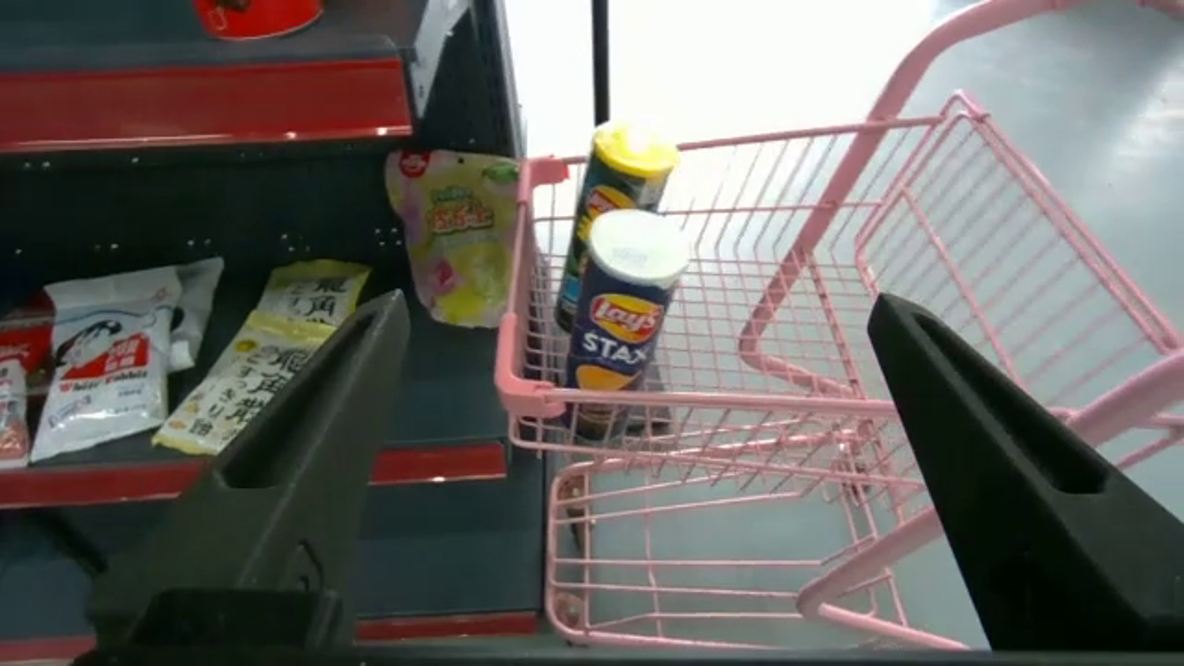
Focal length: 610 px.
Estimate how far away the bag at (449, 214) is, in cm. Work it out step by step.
Actual size ≈ 19.9 cm
Opposite edges: (444, 321), (453, 151)
Apparent size = √((453 - 444)² + (321 - 151)²) = 170 px
Depth = focal length · actual size / apparent size = 610 · 19.9 / 170 = 71.4 cm
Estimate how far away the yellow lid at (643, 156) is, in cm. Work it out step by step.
Actual size ≈ 6.7 cm
Opposite edges: (594, 135), (672, 168)
Apparent size = √((672 - 594)² + (168 - 135)²) = 85 px
Depth = focal length · actual size / apparent size = 610 · 6.7 / 85 = 48.1 cm
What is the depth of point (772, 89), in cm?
231.3
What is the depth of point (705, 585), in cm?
105.3
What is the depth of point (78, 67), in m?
0.326
